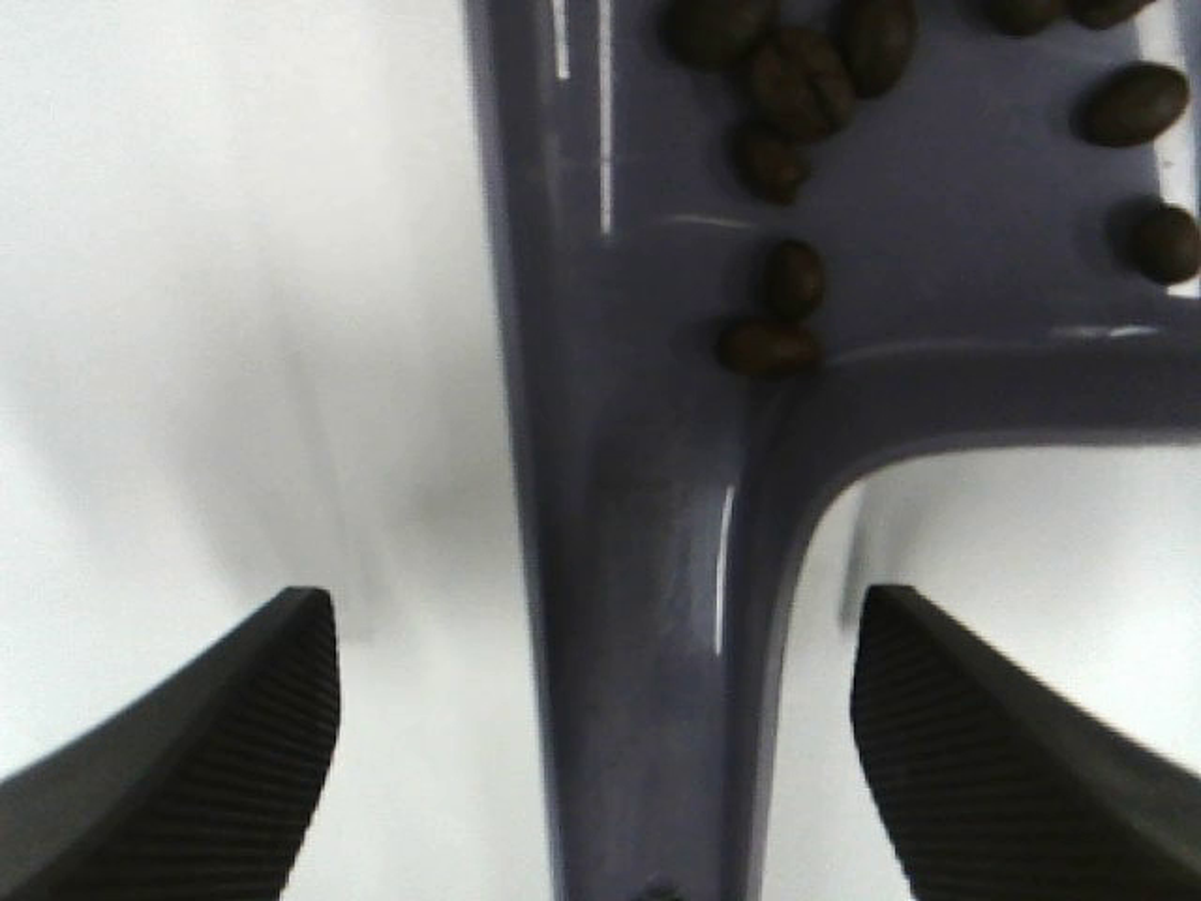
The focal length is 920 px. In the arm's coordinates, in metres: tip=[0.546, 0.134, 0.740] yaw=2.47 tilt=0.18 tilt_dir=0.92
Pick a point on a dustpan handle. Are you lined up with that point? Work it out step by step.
Dustpan handle: pixel (640, 564)
Spot straight below the gripper: (594, 513)
Offset right in the image ≈ 0.008 m
Offset up in the image ≈ -0.009 m
Image right, in the arm's axes = (cos(yaw), sin(yaw)) = (cos(2.47), sin(2.47)) = (-0.783, 0.622)
Image up, in the arm's axes = (-sin(yaw), cos(yaw)) = (-0.622, -0.783)
Move = offset right * image right + offset up * image up = 0.008 * (-0.783, 0.622) + (-0.009) * (-0.622, -0.783) = (-0.001, 0.012) m
Goal = tip + move = (0.546, 0.134) + (-0.001, 0.012) = (0.545, 0.146) m
Distance to move = sqrt((-0.001)^2 + 0.012^2) = 0.012 m
Lined up (within 0.02 m)? 0.012 < 0.02, so yes
